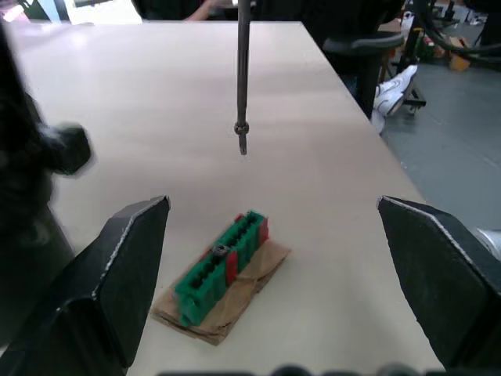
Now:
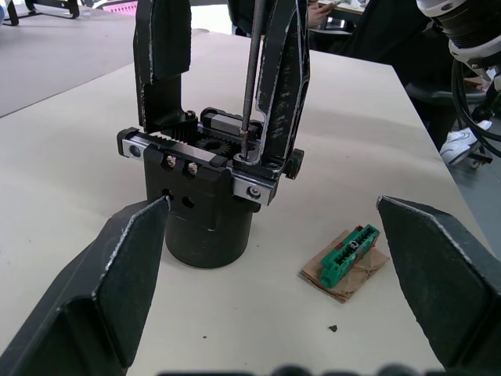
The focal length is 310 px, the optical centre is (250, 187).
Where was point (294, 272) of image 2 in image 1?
hidden
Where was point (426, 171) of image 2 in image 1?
[339, 123]
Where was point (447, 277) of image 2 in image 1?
on the gripper
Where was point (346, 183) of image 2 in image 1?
[238, 159]
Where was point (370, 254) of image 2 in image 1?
[262, 252]
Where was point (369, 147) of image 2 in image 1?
[271, 109]
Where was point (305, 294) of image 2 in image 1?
[155, 347]
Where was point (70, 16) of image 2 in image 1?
out of view
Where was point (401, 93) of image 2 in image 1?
[312, 45]
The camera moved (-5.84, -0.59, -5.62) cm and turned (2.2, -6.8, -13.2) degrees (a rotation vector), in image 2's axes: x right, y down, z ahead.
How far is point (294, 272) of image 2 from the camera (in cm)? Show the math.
Match in image 1: hidden, so can't triangulate
Estimated depth ≈ 16.7 cm
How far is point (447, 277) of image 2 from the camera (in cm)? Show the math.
Match in image 1: it moves with the camera, so can't triangulate
Estimated depth ≈ 6.7 cm
